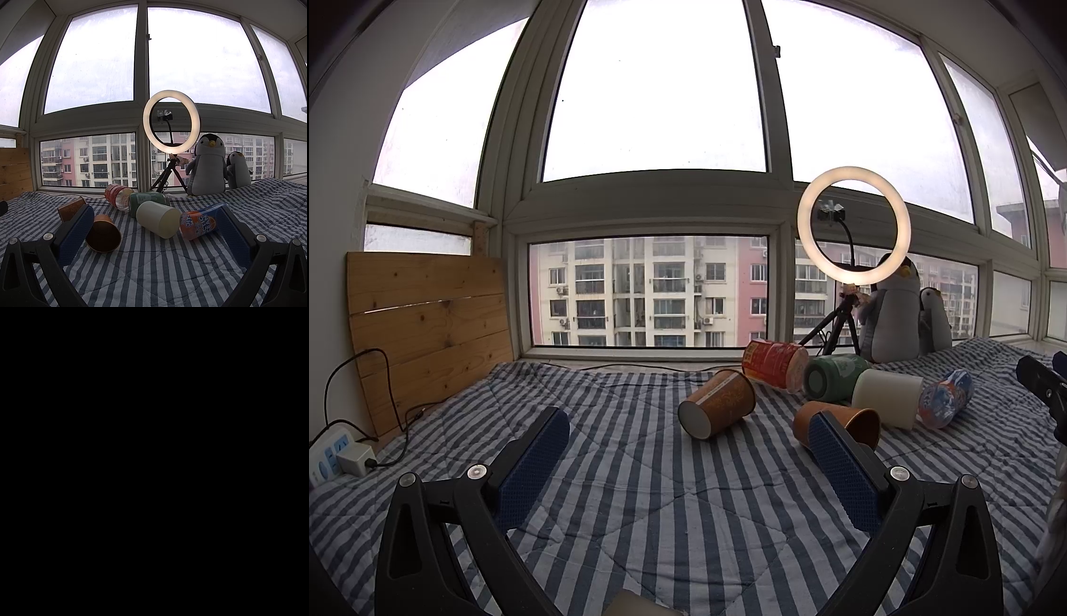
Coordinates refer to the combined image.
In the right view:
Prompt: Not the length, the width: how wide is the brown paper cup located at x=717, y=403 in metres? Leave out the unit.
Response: 0.061

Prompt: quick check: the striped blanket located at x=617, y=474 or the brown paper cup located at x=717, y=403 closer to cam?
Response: striped blanket

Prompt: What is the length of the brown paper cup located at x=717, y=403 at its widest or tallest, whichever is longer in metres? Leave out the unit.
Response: 0.103

